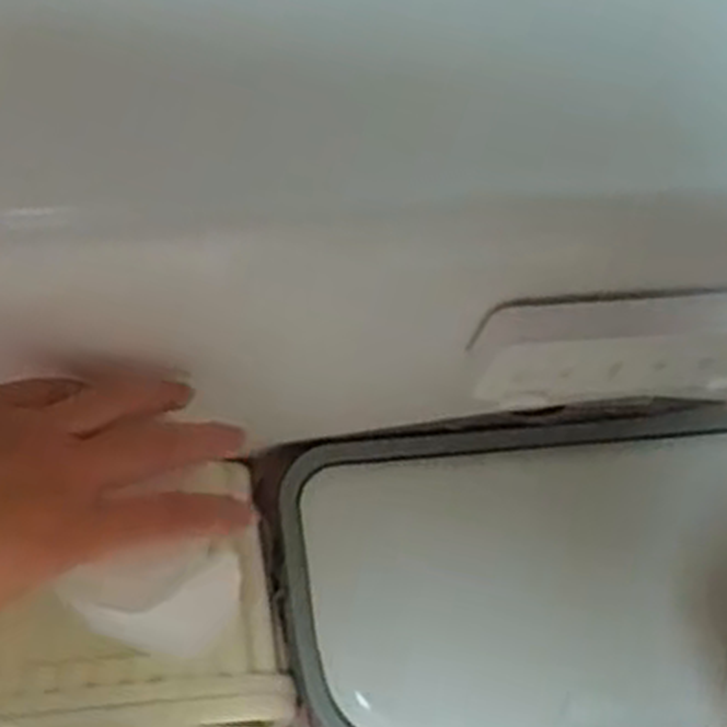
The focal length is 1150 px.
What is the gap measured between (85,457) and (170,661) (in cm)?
14.4

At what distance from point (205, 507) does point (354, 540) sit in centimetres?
14.6

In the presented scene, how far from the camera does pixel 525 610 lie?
21.88 inches

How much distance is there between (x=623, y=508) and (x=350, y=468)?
130 millimetres

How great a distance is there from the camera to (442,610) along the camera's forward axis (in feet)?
1.81

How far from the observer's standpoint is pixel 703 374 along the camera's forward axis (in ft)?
1.62

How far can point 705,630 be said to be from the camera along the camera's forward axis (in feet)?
1.83

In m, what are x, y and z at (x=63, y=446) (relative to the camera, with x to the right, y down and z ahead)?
(-0.107, 0.030, 0.403)

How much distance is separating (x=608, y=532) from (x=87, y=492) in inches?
10.82

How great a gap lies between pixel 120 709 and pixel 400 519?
0.513ft

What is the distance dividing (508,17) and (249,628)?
30.1 cm

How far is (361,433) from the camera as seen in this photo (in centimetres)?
56.1

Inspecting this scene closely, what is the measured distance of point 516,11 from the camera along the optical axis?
0.52 metres

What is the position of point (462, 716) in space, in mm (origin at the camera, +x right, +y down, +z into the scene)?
(43, 158, 533)

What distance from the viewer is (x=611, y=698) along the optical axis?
0.54 metres

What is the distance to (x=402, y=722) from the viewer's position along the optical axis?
0.53 m

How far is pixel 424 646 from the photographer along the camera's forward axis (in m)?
0.55

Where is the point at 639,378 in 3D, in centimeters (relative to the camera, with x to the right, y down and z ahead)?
(11.1, 0.6, 48.7)
